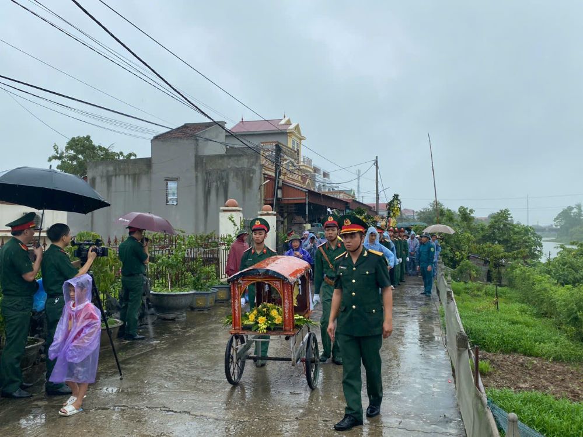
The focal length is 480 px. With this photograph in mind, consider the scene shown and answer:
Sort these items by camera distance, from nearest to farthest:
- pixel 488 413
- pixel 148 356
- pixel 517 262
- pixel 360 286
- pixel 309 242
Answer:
pixel 488 413 → pixel 360 286 → pixel 148 356 → pixel 309 242 → pixel 517 262

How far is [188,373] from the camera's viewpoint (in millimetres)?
6286

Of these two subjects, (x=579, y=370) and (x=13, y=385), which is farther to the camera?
(x=579, y=370)

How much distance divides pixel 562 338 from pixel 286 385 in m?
6.60

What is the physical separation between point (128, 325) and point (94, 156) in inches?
1183

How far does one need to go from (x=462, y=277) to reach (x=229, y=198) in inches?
478

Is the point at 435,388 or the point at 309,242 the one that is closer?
the point at 435,388

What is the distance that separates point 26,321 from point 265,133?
38.8 metres

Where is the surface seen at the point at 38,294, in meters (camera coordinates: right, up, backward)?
(-3.11, -0.93, -5.86)

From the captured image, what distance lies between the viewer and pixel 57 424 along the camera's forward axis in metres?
4.68

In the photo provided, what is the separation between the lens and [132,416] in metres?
4.87

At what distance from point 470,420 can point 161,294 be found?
22.4 ft

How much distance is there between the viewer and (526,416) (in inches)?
214

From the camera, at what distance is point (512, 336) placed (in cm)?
917

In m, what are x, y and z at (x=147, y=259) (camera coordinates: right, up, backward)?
(-2.46, -0.70, -8.17)

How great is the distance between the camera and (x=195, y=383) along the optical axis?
588 centimetres

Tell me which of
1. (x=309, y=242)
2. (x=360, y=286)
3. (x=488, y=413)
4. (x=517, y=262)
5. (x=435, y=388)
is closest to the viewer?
(x=488, y=413)

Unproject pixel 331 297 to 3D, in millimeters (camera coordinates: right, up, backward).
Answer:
(560, -1095, -6621)

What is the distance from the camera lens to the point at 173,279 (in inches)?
424

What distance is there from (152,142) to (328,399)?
931 inches

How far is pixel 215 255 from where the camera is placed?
13298 millimetres

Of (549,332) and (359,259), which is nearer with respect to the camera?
(359,259)

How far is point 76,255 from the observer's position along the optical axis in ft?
18.8
